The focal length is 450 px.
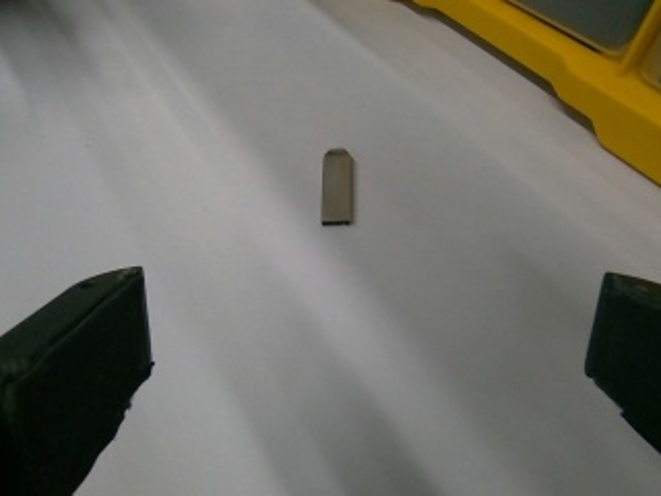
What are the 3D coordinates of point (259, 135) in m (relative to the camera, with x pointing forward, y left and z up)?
(0.217, 0.035, 0.055)

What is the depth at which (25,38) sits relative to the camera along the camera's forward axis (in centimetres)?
28.2

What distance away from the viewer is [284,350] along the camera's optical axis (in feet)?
0.536

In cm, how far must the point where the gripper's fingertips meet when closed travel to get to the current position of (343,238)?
7.2

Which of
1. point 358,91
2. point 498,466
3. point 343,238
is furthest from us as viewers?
point 358,91

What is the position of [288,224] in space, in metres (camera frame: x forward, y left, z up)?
(0.190, 0.018, 0.010)

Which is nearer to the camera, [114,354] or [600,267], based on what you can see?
[114,354]

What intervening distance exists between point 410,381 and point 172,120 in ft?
0.565

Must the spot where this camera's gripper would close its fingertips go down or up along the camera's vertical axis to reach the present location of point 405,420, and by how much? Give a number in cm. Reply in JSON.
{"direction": "down", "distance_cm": 5.0}

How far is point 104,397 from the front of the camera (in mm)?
73

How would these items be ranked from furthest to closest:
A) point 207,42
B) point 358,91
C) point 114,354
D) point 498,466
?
point 207,42
point 358,91
point 498,466
point 114,354

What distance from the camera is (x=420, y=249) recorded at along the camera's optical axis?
178mm

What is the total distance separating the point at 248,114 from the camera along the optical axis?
0.737 ft

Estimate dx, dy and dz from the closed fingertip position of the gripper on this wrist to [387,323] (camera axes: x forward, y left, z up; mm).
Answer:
(52, -14, -21)

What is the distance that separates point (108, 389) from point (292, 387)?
90 mm

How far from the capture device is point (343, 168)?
0.645ft

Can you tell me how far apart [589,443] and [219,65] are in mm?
239

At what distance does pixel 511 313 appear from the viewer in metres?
0.161

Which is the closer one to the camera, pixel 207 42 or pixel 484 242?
pixel 484 242

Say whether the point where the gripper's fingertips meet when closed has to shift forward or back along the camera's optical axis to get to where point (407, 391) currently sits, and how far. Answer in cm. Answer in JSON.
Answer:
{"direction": "forward", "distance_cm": 3.9}

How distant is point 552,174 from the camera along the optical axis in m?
0.188

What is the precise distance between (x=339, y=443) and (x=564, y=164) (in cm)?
14.4

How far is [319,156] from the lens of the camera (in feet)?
0.678

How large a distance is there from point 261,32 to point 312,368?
0.196 m

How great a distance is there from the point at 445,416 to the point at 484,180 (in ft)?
0.320

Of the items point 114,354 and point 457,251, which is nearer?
point 114,354

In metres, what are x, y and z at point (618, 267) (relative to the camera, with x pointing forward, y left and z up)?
(0.165, -0.105, -0.007)
